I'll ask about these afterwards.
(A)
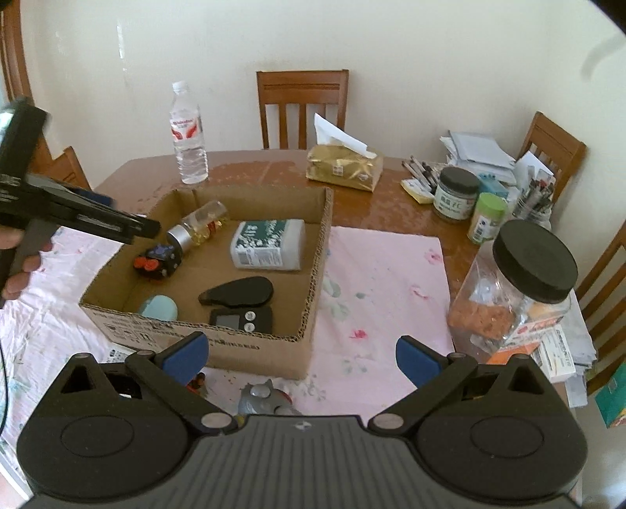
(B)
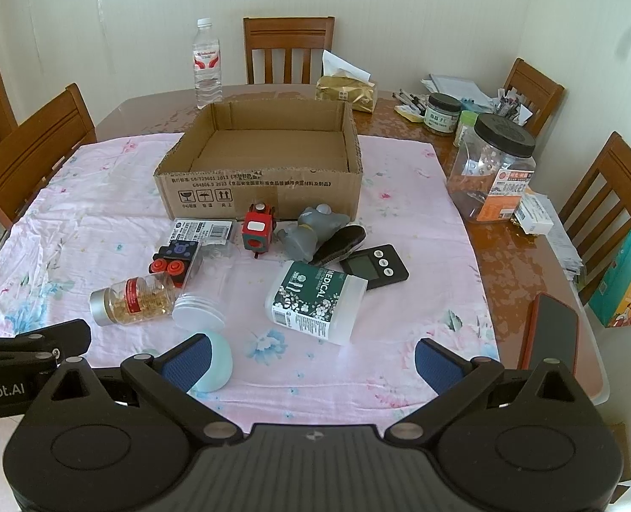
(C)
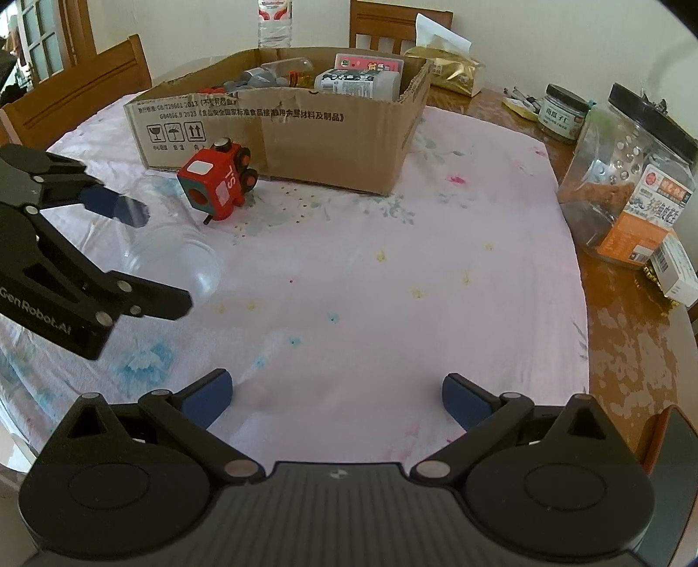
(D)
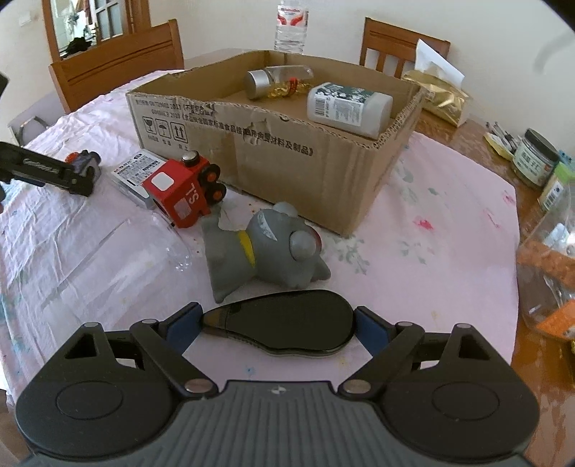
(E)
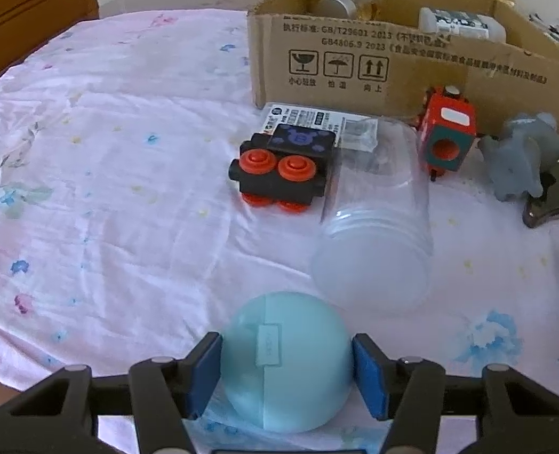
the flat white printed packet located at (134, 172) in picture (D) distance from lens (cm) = 22.6
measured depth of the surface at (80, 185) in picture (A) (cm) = 58.8
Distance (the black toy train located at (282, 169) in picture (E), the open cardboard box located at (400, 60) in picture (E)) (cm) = 12.2
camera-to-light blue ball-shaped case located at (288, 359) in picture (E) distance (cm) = 13.0
